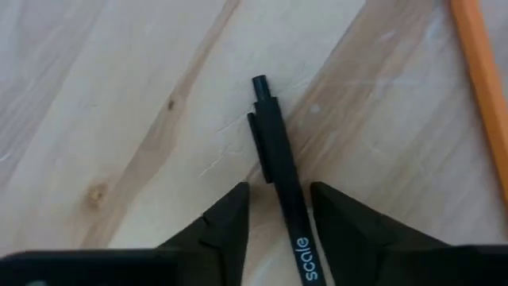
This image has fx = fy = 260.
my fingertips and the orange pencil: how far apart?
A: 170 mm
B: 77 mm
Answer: B: 77 mm
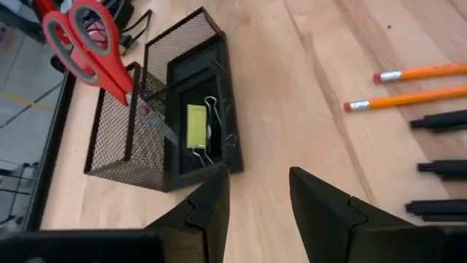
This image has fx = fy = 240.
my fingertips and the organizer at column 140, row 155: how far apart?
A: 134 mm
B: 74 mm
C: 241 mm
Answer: A: 134 mm
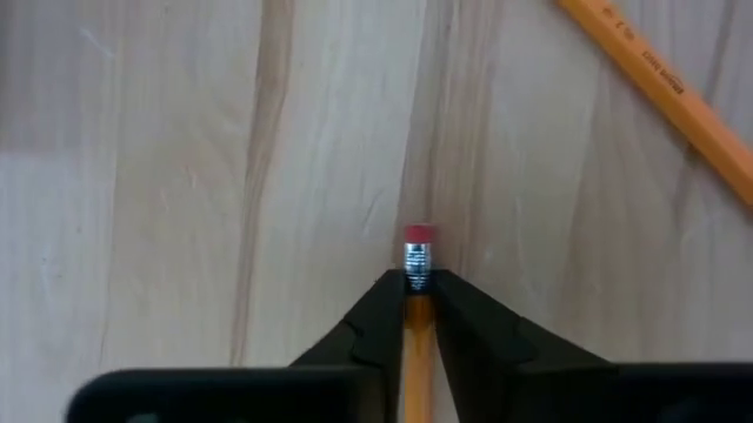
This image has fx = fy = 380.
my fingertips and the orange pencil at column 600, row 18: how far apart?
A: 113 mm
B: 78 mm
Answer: B: 78 mm
